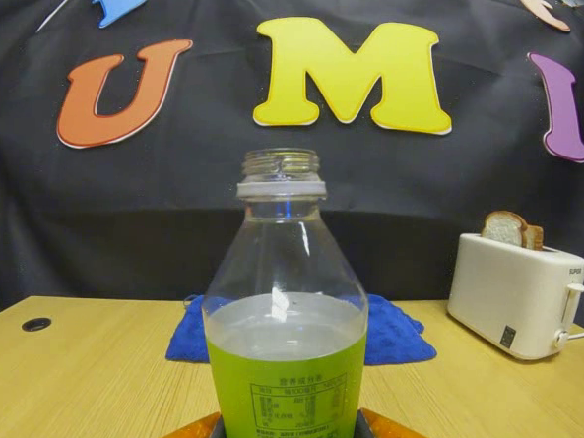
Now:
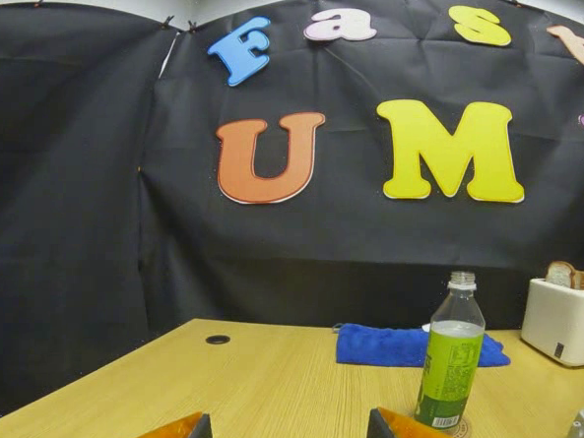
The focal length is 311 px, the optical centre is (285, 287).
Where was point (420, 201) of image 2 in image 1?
[303, 128]
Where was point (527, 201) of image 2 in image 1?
[455, 134]
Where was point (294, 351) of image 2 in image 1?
[118, 341]
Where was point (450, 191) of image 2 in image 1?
[347, 116]
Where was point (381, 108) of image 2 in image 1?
[263, 26]
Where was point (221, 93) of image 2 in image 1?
[89, 36]
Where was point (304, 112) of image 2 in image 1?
[170, 40]
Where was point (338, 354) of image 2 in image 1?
[171, 345]
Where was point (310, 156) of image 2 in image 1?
[164, 85]
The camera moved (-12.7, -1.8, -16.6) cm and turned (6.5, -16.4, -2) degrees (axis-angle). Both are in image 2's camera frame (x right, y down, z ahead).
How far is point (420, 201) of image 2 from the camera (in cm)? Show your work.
Same point in image 1: (303, 128)
Lens distortion: too large to triangulate
Depth by eye ~ 57.9 cm
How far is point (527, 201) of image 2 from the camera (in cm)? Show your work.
Same point in image 1: (455, 134)
Lens distortion: too large to triangulate
Depth by eye ~ 49.3 cm
